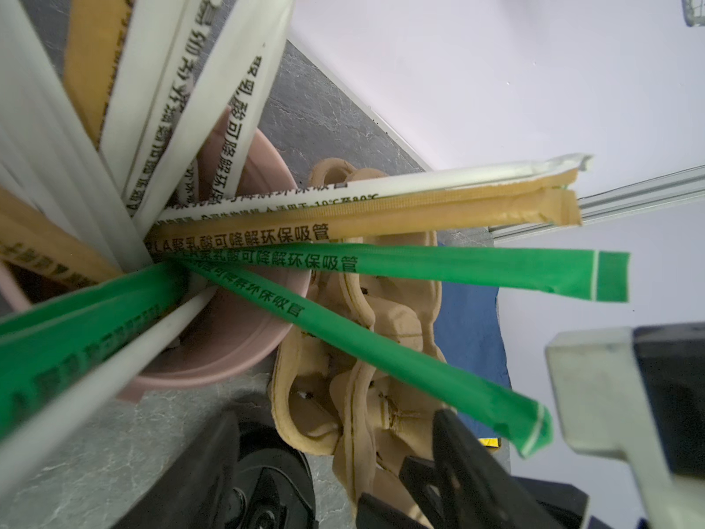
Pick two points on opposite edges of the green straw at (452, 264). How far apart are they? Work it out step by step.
Physical size ≈ 13.4 cm
Edges: (241, 248), (627, 278)
Size in pixels = √((627 - 241)² + (278 - 248)²) = 387 px
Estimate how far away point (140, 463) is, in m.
0.167
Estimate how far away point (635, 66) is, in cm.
34.2
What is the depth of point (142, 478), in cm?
16.7
